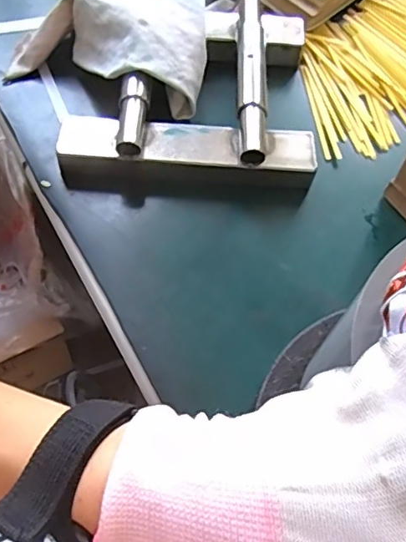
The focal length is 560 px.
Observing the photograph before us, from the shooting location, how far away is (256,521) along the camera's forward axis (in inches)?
6.95

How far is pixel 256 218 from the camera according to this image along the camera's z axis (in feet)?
1.42

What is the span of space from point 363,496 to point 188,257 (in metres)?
0.26

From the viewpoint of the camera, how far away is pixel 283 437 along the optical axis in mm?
193

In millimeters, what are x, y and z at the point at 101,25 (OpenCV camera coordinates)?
(-84, -202, 445)

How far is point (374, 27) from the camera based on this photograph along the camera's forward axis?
1.737 feet

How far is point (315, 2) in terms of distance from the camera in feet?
1.65

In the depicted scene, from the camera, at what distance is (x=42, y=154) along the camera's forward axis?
438 mm

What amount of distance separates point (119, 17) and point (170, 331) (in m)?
0.26

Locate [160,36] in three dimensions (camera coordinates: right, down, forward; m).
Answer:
(-0.034, -0.187, 0.434)

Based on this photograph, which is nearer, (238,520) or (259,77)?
(238,520)

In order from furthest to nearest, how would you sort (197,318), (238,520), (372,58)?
(372,58), (197,318), (238,520)

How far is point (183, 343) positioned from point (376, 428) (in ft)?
0.67

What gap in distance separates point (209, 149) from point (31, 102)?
166 millimetres

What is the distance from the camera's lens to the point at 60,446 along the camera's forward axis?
20.7cm

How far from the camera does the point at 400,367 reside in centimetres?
18.4

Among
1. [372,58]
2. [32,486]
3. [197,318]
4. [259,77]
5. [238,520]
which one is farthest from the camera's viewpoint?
[372,58]

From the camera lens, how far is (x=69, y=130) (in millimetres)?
420

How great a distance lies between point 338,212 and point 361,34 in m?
0.20

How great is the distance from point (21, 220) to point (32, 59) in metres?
0.35

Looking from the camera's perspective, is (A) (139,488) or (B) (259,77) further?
(B) (259,77)

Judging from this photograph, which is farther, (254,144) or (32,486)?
(254,144)

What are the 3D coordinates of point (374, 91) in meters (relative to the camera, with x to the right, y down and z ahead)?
(0.149, -0.158, 0.493)
